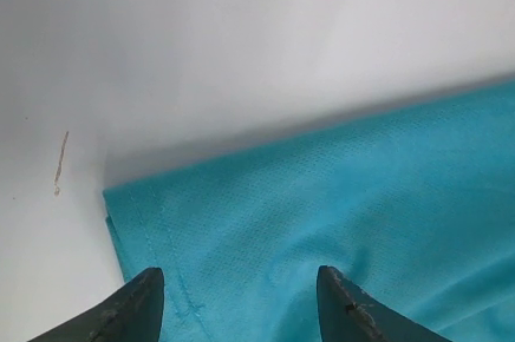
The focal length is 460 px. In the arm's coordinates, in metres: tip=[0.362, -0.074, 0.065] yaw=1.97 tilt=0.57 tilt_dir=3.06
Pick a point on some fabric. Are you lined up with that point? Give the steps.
Fabric: pixel (467, 206)
Where the gripper would land: (208, 225)
Offset right in the image ~ 0.129 m
Offset up in the image ~ -0.006 m (measured parallel to the ground, though from here the point appears above the landing spot)
Image right, in the arm's axes = (cos(yaw), sin(yaw)) = (cos(1.97), sin(1.97)) = (-0.389, 0.921)
Image up, in the arm's axes = (-sin(yaw), cos(yaw)) = (-0.921, -0.389)
Move = offset right * image right + offset up * image up = 0.129 * (-0.389, 0.921) + (-0.006) * (-0.921, -0.389) = (-0.045, 0.121) m
Target = tip + move = (0.362, -0.074) + (-0.045, 0.121) = (0.317, 0.047) m
Length of the move = sqrt((-0.045)**2 + 0.121**2) = 0.129 m
Lined up (within 0.02 m)? 0.129 >= 0.02, so no
